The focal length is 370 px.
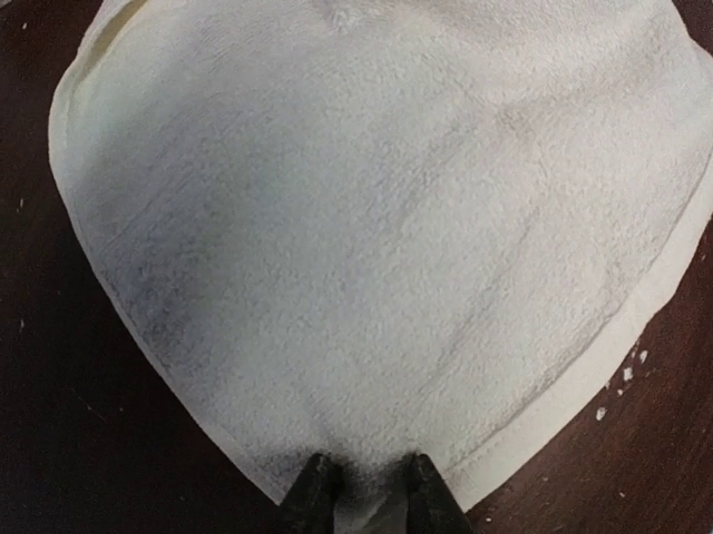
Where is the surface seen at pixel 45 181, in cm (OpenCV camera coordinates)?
(-12.1, -3.6, 10.2)

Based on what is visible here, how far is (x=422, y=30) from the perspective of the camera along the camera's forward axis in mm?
98

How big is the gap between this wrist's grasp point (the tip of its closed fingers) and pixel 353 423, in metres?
0.015

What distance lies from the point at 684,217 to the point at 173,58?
181mm

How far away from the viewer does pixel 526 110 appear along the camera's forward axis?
9.7 cm

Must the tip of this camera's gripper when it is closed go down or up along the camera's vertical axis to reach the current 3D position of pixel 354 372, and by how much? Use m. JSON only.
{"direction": "up", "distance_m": 0.029}

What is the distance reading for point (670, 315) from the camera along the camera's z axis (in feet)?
0.313

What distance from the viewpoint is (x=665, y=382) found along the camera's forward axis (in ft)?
0.309

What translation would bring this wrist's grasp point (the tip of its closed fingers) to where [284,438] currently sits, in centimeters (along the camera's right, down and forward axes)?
(-2.3, -0.9, 0.2)

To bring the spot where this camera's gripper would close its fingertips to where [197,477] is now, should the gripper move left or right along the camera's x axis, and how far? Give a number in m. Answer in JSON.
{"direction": "left", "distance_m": 0.053}

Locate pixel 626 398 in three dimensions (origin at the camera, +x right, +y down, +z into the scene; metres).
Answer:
(0.082, 0.038, 0.094)

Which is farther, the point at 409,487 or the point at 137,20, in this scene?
the point at 137,20

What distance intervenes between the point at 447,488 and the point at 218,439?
6.5 cm

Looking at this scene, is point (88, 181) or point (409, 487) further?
point (88, 181)

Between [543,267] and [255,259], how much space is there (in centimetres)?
7.8

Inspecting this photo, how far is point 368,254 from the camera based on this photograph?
0.318 ft

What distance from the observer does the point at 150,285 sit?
3.89 inches

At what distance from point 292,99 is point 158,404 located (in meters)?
0.099

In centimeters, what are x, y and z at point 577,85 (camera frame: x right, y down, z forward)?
(6.8, -6.2, 9.6)

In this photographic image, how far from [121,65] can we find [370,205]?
0.108m

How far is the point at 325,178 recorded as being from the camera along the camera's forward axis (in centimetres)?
9.8

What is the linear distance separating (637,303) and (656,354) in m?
0.021

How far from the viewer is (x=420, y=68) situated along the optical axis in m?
0.099

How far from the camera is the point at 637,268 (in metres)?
0.093
